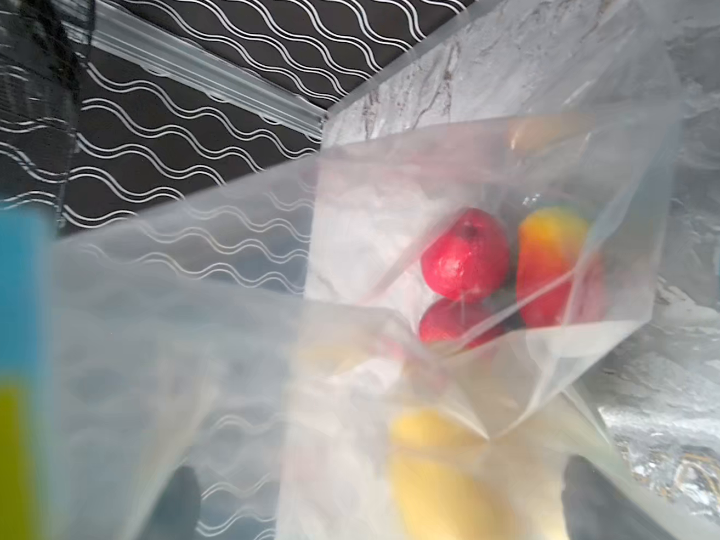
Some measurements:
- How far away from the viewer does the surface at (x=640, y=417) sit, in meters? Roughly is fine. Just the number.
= 0.19
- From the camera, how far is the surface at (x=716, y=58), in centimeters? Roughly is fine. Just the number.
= 18
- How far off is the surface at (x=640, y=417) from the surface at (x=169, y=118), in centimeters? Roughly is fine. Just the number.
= 59
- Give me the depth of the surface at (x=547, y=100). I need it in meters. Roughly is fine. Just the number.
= 0.26
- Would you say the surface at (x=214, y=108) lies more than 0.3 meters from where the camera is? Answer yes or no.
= yes
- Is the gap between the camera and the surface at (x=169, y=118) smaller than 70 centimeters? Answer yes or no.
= yes
